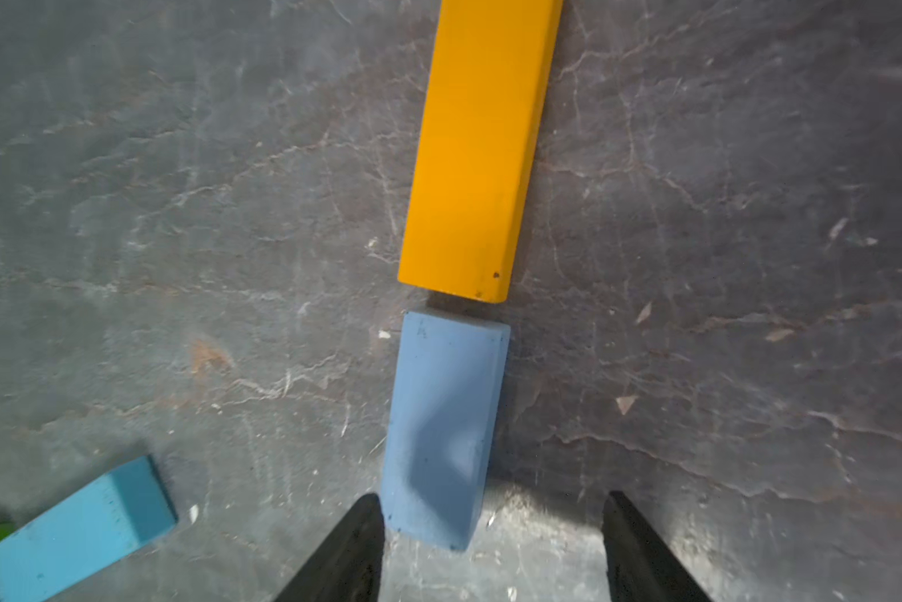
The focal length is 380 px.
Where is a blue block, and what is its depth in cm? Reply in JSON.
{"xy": [117, 512], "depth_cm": 13.9}
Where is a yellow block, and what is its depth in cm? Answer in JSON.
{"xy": [498, 12], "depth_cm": 9.5}
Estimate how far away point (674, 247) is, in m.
0.104
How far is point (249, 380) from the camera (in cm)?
13.9
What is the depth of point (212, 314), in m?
0.141
